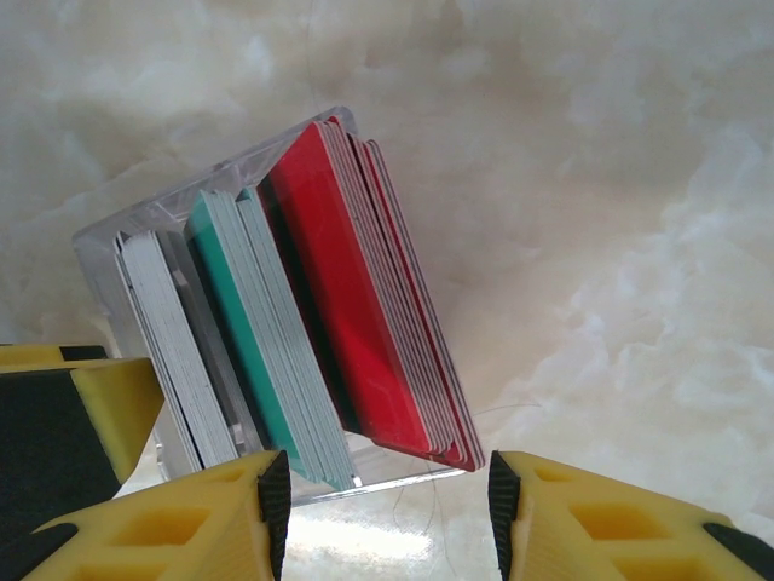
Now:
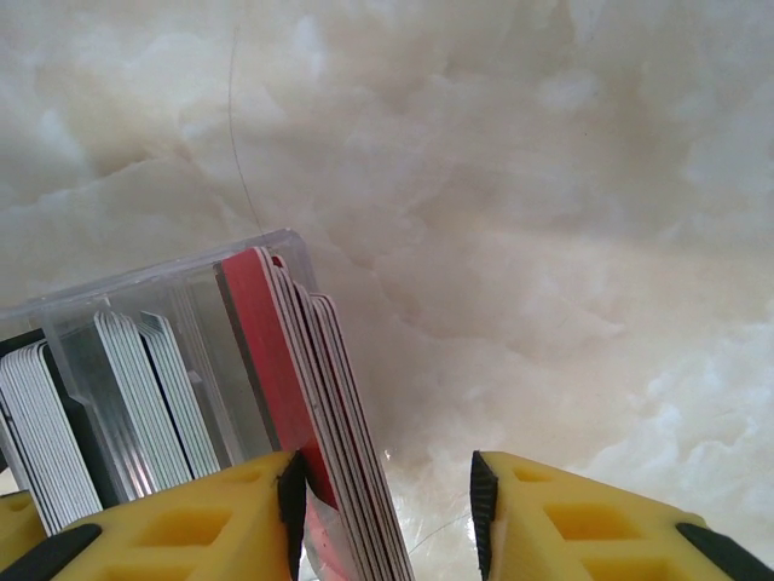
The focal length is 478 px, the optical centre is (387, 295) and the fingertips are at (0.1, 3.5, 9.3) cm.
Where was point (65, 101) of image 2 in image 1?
[80, 123]
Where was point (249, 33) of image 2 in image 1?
[214, 55]
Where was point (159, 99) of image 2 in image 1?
[150, 113]
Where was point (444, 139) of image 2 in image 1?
[373, 114]
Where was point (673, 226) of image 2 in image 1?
[567, 160]
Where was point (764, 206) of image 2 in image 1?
[641, 133]
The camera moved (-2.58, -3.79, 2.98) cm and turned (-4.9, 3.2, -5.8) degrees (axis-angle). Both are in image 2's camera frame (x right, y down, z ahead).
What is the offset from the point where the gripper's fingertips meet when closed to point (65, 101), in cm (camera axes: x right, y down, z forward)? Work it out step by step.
Same point in image 1: (80, 123)
Lens distortion: small
With the camera's turn undone = (80, 123) rotated by (4.9, -3.2, 5.8) degrees = (51, 33)
Shift in y = 33 − 101 = -68 px
Pixels from centre = 33 − 295 = -262 px
Depth = (focal length × move down − pixels from centre × move ahead) / shift = (478 × (-3.79) − (-262) × 2.98) / (-68) = (-1811.62 − (-780.76)) / (-68) = -1030.86 / (-68) = 15.2 cm
Right of the camera = (x − centre x) × depth / focal length = (65 − 387) × 15.2 / 478 = -10.2 cm
Down from the camera = (y − centre y) × depth / focal length = (101 − 295) × 15.2 / 478 = -6.2 cm
From the fingertips = (right, down, depth) − fingertips = (-10.2, -6.2, 15.2) − (0.1, 3.5, 9.3) = (-10.3, -9.7, 5.9) cm
If I closed now, would that point be between the fingertips? no
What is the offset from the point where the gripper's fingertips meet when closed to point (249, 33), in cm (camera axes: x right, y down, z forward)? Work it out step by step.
Same point in image 1: (214, 55)
Lens distortion: small
With the camera's turn undone = (214, 55) rotated by (4.9, -3.2, 5.8) degrees = (203, -24)
Shift in y = -24 − 33 = -57 px
Pixels from centre = -24 − 295 = -319 px
Depth = (focal length × move down − pixels from centre × move ahead) / shift = (478 × (-3.79) − (-319) × 2.98) / (-57) = (-1811.62 − (-950.62)) / (-57) = -861 / (-57) = 15.1 cm
Right of the camera = (x − centre x) × depth / focal length = (249 − 387) × 15.1 / 478 = -4.4 cm
Down from the camera = (y − centre y) × depth / focal length = (33 − 295) × 15.1 / 478 = -8.3 cm
From the fingertips = (right, down, depth) − fingertips = (-4.4, -8.3, 15.1) − (0.1, 3.5, 9.3) = (-4.5, -11.8, 5.8) cm
If I closed now, would that point be between the fingertips? no
